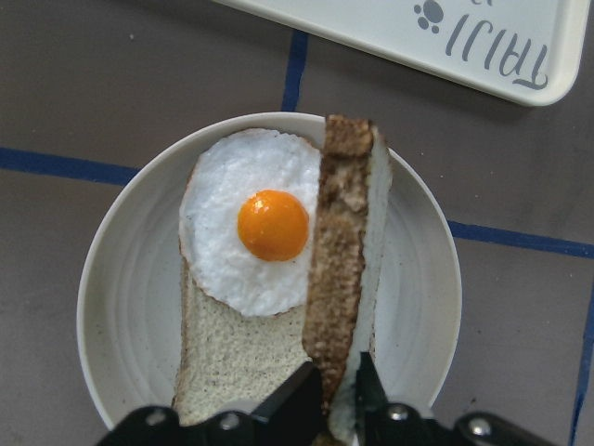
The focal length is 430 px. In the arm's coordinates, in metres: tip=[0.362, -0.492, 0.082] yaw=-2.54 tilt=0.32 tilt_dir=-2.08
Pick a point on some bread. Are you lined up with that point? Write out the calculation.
Bread: pixel (355, 169)
Where the gripper would land: (286, 338)
Error right in the image ≈ -0.003 m
Error up in the image ≈ 0.072 m
Image right, in the arm's axes = (cos(yaw), sin(yaw)) = (cos(-2.54), sin(-2.54)) = (-0.824, -0.566)
Image up, in the arm's axes = (-sin(yaw), cos(yaw)) = (0.566, -0.824)
Move = error right × image right + error up × image up = -0.003 × (-0.824, -0.566) + 0.072 × (0.566, -0.824) = (0.043, -0.058) m
Goal = tip + move = (0.362, -0.492) + (0.043, -0.058) = (0.405, -0.550) m
Length of the move = √(0.043² + (-0.058)²) = 0.072 m
Lined up (within 0.02 m)? 0.072 ≥ 0.02, so no
